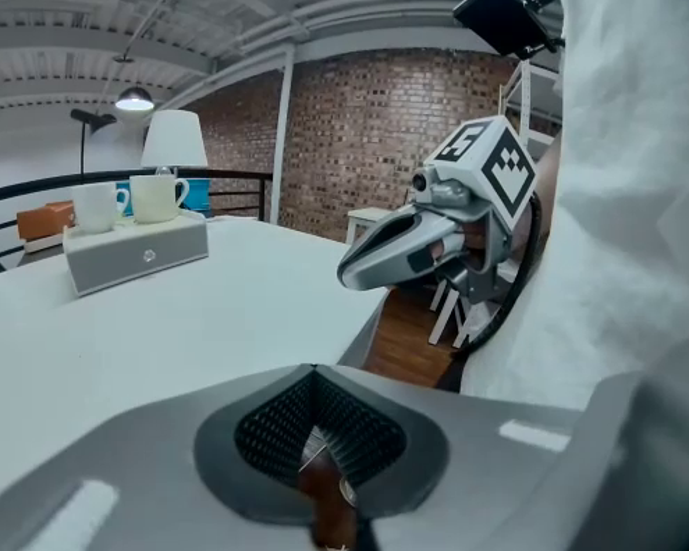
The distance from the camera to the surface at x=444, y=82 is 136.0 cm.
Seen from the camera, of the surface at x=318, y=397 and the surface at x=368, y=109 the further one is the surface at x=368, y=109.
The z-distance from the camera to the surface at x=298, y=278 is 34.7 cm.
